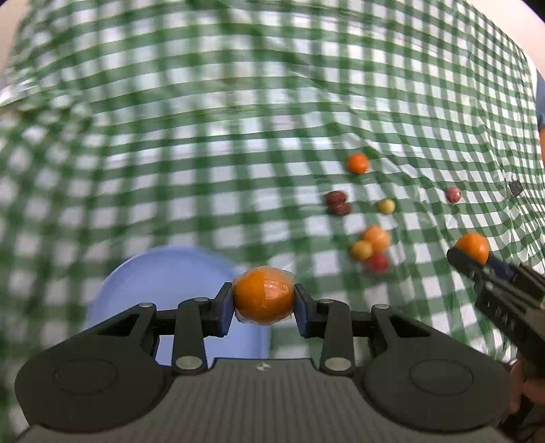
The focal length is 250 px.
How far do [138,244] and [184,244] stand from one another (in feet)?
0.204

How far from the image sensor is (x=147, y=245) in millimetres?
299

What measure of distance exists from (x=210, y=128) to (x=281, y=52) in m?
0.202

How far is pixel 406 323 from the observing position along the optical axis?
78 millimetres

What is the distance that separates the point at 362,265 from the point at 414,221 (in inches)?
5.37

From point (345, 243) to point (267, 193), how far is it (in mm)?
131

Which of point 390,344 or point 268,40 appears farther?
point 268,40

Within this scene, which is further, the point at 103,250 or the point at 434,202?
the point at 434,202

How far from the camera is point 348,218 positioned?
0.353m

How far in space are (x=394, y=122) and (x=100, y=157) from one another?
1.936ft

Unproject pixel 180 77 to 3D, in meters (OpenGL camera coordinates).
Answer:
(-0.153, 0.271, -0.383)

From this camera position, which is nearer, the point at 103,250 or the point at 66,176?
the point at 103,250

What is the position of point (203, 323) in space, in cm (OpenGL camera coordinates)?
(-2.4, -3.8, -9.3)

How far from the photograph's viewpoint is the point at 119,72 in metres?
0.341

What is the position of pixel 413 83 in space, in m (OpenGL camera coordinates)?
(0.350, 0.337, -0.449)

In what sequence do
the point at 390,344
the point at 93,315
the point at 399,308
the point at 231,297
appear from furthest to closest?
1. the point at 399,308
2. the point at 93,315
3. the point at 231,297
4. the point at 390,344

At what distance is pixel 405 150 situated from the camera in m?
0.449

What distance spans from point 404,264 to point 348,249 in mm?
88

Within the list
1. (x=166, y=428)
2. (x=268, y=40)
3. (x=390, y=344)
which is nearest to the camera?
(x=166, y=428)

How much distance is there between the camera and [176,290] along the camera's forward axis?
0.267 m

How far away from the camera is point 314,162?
0.407 metres

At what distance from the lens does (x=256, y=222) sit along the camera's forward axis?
0.336 meters

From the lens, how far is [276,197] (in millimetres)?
361
